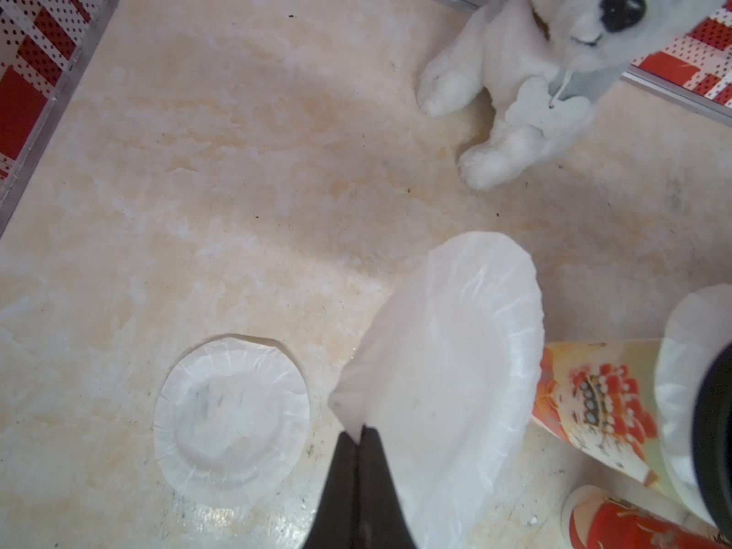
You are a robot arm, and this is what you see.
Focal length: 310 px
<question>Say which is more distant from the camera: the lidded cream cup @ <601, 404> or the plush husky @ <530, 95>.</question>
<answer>plush husky</answer>
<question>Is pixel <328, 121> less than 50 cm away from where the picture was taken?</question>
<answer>Yes</answer>
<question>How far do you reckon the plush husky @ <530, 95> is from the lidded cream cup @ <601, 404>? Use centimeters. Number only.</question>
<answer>20.0</answer>
